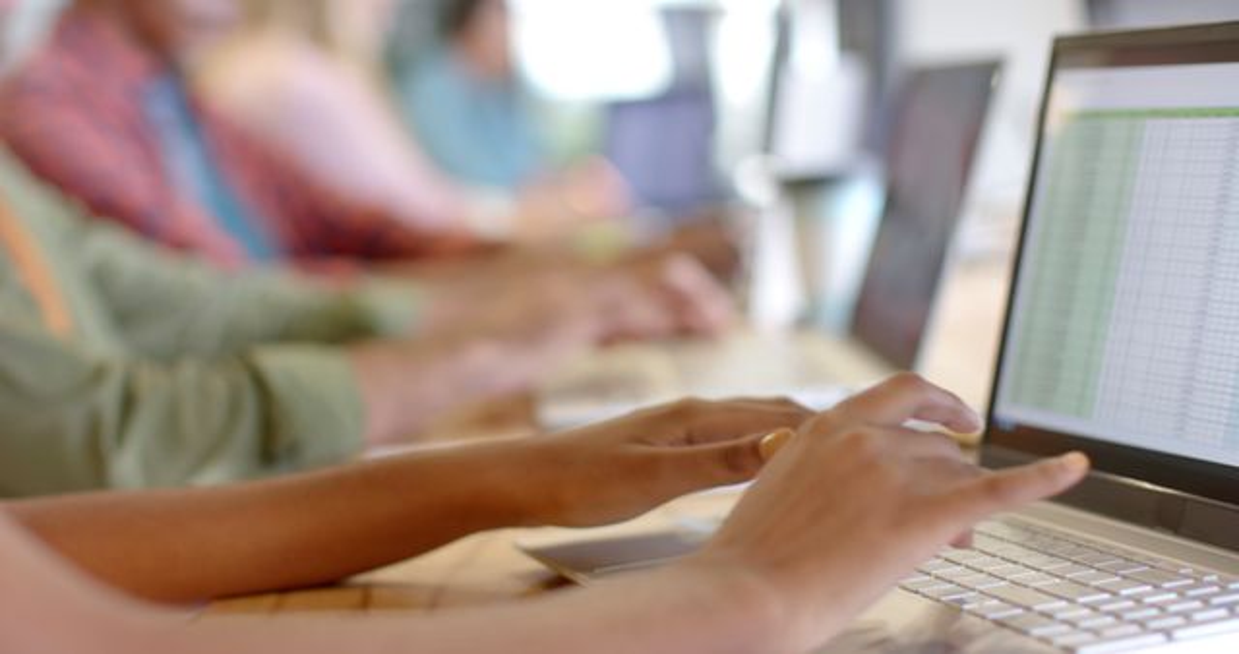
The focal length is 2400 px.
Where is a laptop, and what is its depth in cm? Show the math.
Position in the image: (883, 295)
Edge pixels: (546, 426), (996, 74)
Size in the image = sqrt((996 - 546)^2 + (426 - 74)^2) = 571 px
Actual size ≈ 36.0 cm
Distance from the camera = focal length * actual size / size in the image = 2400 * 36.0 / 571 = 151.3 cm
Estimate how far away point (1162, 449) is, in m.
1.016
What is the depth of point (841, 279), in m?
1.824
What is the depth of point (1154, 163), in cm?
103.6
